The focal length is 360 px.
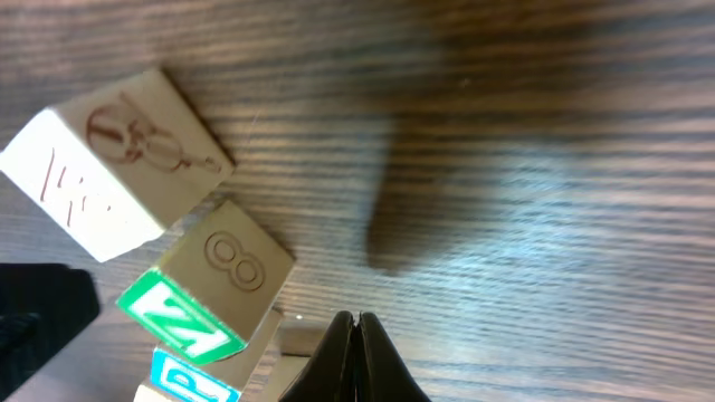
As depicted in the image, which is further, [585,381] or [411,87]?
[585,381]

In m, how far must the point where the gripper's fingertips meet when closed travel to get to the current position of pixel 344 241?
0.024

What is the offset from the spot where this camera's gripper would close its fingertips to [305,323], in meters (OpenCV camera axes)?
(-0.018, 0.010, 0.037)

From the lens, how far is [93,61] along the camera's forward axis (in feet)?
0.307

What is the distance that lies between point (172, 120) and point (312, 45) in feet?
0.127

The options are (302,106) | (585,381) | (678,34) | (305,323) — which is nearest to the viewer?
(678,34)

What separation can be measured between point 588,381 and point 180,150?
12.9 centimetres

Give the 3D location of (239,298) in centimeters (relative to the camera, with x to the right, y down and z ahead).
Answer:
(-3.0, 2.6, 9.5)

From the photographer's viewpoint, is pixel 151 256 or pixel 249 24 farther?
pixel 151 256

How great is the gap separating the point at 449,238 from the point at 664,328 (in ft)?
0.184

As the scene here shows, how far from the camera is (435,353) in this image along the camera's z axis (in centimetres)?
12.0

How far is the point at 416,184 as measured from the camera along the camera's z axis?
86 millimetres

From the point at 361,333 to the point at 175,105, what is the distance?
0.070 m

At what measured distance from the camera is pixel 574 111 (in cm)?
6.7

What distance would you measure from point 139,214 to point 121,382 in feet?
0.741

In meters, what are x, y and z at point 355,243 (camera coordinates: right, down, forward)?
(0.000, 0.013, 0.102)

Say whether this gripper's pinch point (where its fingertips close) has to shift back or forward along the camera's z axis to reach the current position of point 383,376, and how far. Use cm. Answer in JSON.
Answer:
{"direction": "back", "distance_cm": 3.4}

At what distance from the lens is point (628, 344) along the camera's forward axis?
0.094m

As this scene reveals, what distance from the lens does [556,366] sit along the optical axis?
0.106m

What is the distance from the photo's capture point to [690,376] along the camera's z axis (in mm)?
93

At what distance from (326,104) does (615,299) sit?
83 mm

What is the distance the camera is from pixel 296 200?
0.327 feet

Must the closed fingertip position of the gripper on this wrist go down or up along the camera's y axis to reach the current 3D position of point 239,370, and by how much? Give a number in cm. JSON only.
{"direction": "down", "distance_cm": 1.9}

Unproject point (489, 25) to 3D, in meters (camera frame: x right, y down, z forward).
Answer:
(0.024, -0.031, 0.063)

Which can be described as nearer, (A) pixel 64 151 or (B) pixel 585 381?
(A) pixel 64 151

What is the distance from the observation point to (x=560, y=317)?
0.312 ft

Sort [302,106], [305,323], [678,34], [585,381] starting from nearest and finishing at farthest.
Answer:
1. [678,34]
2. [302,106]
3. [585,381]
4. [305,323]
